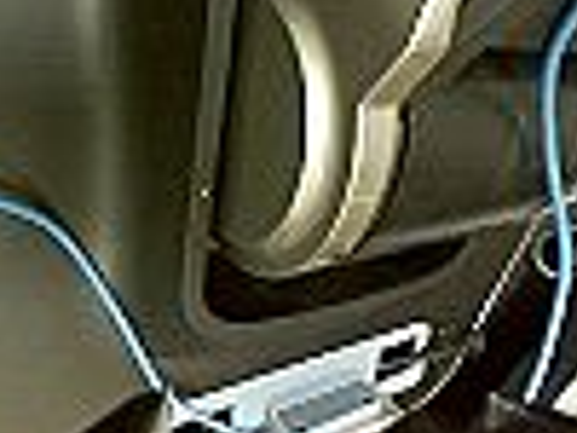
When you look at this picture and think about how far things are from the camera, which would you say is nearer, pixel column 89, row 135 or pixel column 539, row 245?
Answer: Pixel column 89, row 135 is the nearer one.
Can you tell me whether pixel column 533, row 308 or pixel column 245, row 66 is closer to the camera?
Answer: Pixel column 245, row 66 is nearer.
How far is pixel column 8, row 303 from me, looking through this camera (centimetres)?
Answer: 19.7 centimeters from the camera.
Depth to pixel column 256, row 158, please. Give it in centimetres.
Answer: It's 18.9 centimeters away.
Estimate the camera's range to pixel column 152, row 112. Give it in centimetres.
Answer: Depth: 19.7 centimeters.
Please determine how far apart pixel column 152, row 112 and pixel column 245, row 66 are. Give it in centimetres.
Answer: It's about 4.1 centimeters.
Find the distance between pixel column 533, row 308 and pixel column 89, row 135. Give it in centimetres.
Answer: About 137.6 centimeters.
